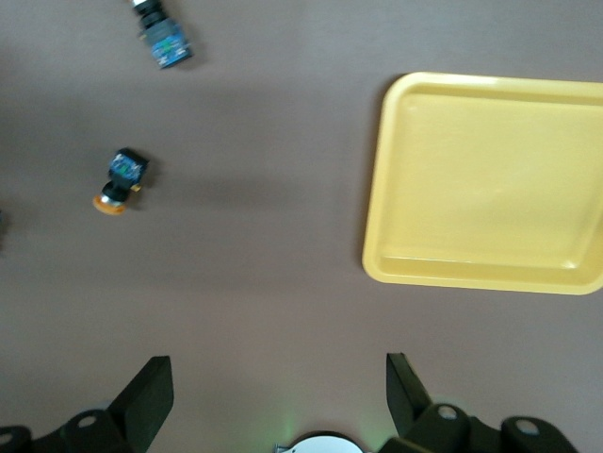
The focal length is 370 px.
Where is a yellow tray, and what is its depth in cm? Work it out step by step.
Pixel: (486, 197)
Endpoints: (481, 288), (494, 77)
Size in pixels = √((494 - 481)² + (288 - 77)²) = 211 px
Real size ≈ 26.5 cm
Distance = focal length · real size / size in pixels = 370 · 26.5 / 211 = 46.5 cm
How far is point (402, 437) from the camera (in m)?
0.09
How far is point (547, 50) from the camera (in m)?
0.40
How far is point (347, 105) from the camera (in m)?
0.43
